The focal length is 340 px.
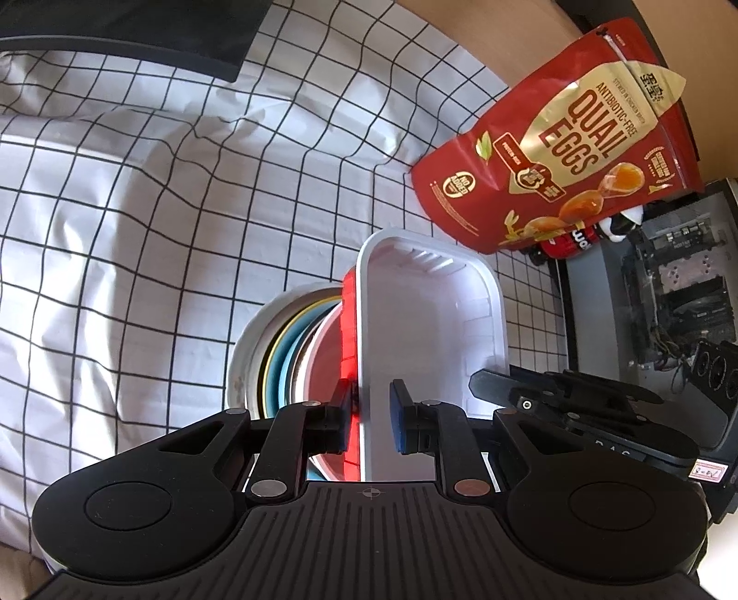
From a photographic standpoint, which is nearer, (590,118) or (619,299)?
(590,118)

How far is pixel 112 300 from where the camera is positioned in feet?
0.672

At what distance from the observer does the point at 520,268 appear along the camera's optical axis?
56.0 centimetres

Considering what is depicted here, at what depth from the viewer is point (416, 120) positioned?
38.2 centimetres

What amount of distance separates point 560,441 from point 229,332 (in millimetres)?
269

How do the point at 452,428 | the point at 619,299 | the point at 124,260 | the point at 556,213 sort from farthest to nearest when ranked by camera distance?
the point at 619,299, the point at 556,213, the point at 124,260, the point at 452,428

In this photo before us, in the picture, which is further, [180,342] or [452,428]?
[180,342]

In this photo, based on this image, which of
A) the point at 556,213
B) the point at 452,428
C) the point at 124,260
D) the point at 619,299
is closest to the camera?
the point at 452,428

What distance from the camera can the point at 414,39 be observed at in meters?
0.305

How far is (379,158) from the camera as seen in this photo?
0.395m

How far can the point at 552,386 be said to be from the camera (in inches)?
8.31

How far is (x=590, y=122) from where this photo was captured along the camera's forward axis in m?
0.253

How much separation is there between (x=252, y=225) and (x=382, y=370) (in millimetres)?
210

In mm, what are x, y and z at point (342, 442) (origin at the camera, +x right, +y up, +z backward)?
(-9, -43, -102)

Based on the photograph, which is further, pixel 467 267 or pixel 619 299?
pixel 619 299

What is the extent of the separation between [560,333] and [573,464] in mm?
635

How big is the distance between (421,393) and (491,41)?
38.7 centimetres

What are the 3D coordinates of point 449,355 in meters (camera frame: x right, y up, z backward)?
(0.051, -0.032, -0.217)

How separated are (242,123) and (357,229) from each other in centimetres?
17.5

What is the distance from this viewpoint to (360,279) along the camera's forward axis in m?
0.152

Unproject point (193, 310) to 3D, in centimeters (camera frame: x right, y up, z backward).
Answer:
(-14.9, -0.4, -26.7)

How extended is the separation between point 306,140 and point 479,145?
192mm

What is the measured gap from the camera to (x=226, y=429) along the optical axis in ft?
0.267
